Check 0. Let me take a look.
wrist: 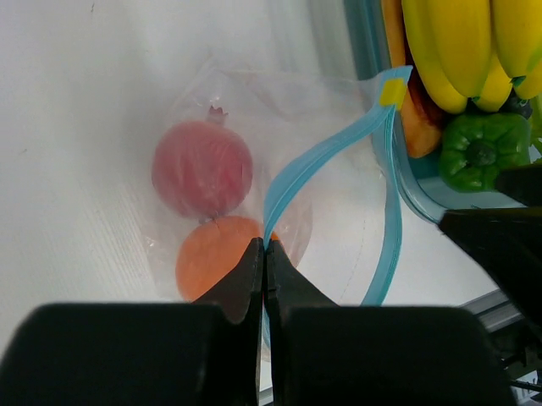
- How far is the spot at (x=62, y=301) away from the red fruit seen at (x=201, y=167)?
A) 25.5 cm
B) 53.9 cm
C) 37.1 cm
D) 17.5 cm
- D)
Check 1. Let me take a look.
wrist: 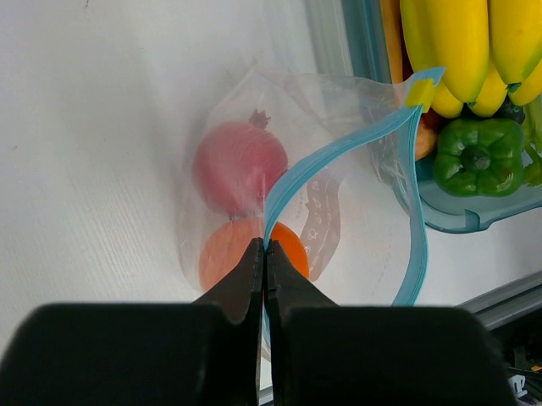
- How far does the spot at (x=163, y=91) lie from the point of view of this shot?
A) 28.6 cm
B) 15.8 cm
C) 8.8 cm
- A)
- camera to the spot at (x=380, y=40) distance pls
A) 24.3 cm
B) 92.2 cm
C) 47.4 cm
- A)
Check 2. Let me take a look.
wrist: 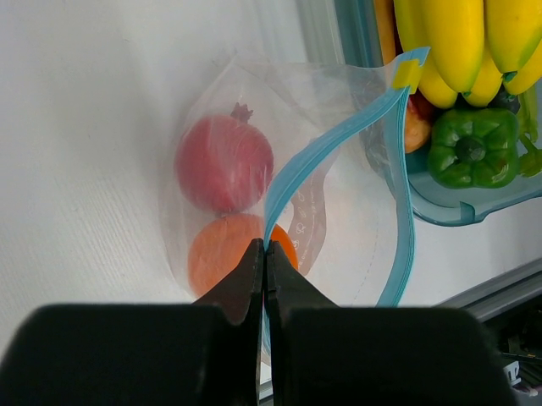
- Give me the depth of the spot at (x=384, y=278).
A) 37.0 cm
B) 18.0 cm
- A)
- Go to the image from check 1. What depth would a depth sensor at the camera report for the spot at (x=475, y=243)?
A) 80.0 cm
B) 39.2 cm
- B)
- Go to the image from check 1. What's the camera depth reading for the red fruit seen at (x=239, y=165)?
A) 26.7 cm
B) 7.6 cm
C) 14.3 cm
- A)
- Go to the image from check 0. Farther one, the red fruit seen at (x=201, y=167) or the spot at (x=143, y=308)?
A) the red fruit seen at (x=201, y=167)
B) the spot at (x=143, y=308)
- A)
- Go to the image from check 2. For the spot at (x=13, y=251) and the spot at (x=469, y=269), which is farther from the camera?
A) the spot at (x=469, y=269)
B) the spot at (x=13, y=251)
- A)
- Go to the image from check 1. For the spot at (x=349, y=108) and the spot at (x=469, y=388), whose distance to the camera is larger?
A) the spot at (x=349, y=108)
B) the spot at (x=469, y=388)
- A)
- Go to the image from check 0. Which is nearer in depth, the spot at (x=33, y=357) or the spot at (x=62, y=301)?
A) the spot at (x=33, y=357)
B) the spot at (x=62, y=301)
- A)
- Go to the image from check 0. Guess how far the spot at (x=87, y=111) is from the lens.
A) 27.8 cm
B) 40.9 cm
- A)
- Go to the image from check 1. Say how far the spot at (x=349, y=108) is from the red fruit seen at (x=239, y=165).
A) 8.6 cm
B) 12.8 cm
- B)
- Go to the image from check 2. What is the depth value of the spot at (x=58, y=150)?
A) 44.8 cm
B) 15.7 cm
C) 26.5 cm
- C)
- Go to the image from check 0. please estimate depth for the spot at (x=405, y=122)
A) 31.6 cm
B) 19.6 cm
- A)
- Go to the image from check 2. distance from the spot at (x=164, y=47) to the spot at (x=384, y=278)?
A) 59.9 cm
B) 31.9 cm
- B)
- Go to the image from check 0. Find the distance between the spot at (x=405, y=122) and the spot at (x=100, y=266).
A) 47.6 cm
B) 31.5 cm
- B)
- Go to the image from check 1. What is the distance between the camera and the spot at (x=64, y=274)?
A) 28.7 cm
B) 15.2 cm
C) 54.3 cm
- A)
